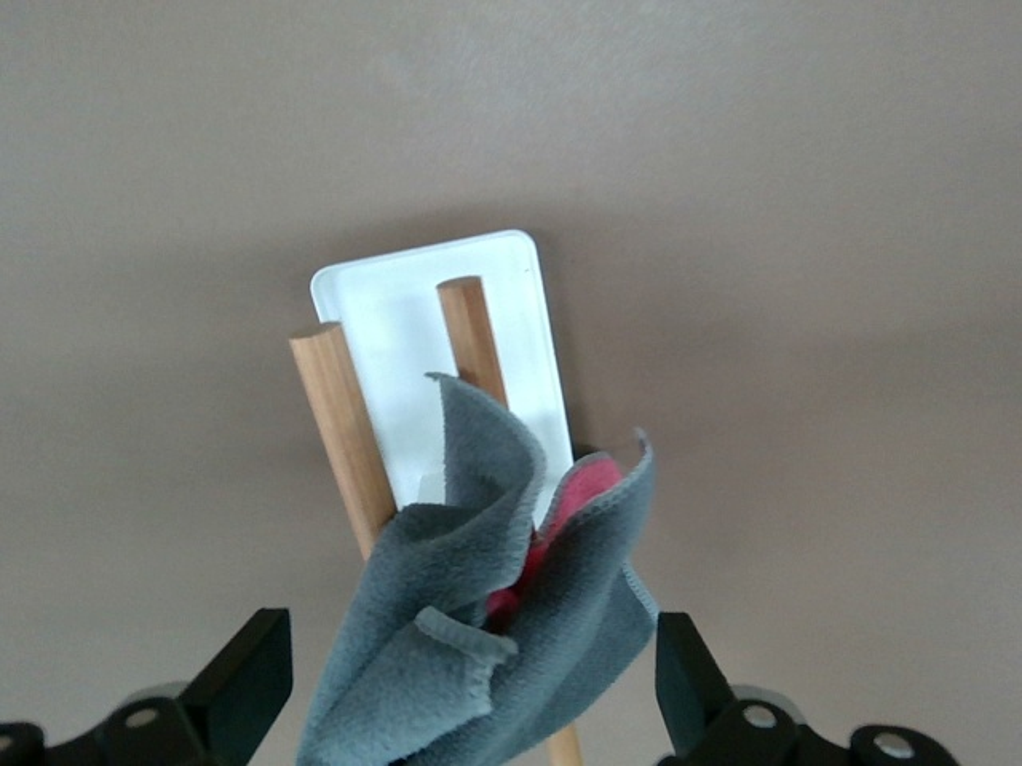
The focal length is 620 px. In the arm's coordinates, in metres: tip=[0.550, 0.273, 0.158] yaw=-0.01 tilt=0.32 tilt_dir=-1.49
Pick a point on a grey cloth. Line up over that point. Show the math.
Grey cloth: pixel (420, 687)
Going straight down, the gripper lands at: (477, 623)
Offset right in the image: about -0.014 m
Offset up in the image: about -0.009 m
Image right, in the arm's axes = (cos(yaw), sin(yaw)) = (cos(-0.01), sin(-0.01)) = (1.000, -0.010)
Image up, in the arm's axes = (-sin(yaw), cos(yaw)) = (0.010, 1.000)
Move = offset right * image right + offset up * image up = -0.014 * (1.000, -0.010) + (-0.009) * (0.010, 1.000) = (-0.014, -0.009) m
Target = tip + move = (0.550, 0.273) + (-0.014, -0.009) = (0.536, 0.264) m
Distance to move = sqrt((-0.014)^2 + (-0.009)^2) = 0.017 m
Lined up to begin with (within 0.02 m)? 0.017 < 0.02, so yes
